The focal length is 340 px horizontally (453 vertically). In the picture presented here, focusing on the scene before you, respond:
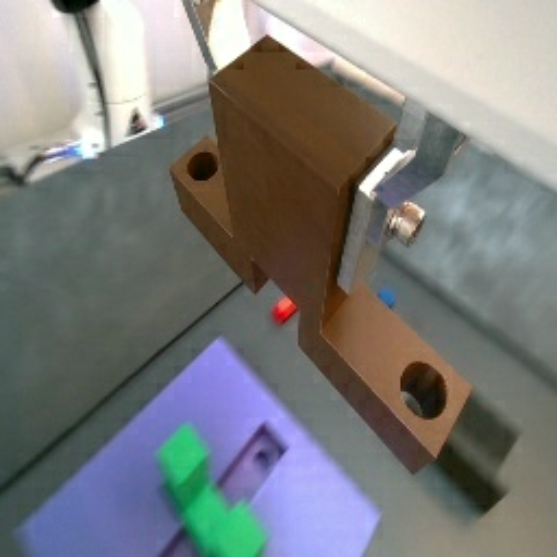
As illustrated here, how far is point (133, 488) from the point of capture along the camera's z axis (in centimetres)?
31.6

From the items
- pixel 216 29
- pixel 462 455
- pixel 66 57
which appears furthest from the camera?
pixel 66 57

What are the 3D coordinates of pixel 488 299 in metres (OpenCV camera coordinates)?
(0.356, 0.023, 0.556)

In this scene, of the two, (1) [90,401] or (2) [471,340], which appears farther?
(2) [471,340]

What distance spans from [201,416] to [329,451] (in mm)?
161

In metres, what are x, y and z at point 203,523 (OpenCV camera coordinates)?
(-0.060, 0.160, 0.298)

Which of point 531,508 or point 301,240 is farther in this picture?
point 531,508

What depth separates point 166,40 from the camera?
953mm

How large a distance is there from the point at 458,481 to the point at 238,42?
1.414 ft

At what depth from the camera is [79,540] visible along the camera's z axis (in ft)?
0.945

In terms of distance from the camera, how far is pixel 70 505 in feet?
0.989

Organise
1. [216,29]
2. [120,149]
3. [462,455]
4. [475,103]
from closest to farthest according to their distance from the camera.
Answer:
[475,103] → [216,29] → [462,455] → [120,149]

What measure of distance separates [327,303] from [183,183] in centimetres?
10.9

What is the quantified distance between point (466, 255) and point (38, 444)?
2.121 feet

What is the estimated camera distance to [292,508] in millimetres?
321

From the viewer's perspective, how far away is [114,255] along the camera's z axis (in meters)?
0.427

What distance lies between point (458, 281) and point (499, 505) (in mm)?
273

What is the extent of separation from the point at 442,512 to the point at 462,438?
85 mm

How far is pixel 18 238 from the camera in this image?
367 mm

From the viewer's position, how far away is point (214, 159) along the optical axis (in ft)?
0.725

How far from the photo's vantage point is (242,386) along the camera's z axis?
38.8 centimetres

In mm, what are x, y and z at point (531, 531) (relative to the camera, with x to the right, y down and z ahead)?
(296, 215, 386)

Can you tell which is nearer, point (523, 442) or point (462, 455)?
point (462, 455)
